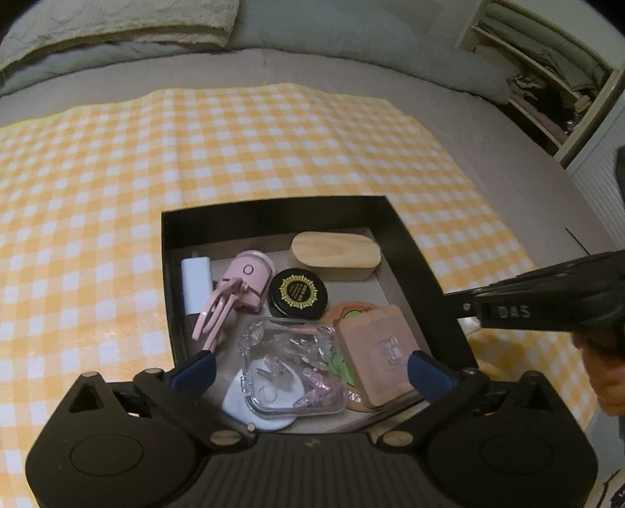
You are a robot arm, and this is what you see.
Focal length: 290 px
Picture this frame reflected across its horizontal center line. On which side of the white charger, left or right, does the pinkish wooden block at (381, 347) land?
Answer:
Right
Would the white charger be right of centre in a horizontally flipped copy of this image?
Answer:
Yes
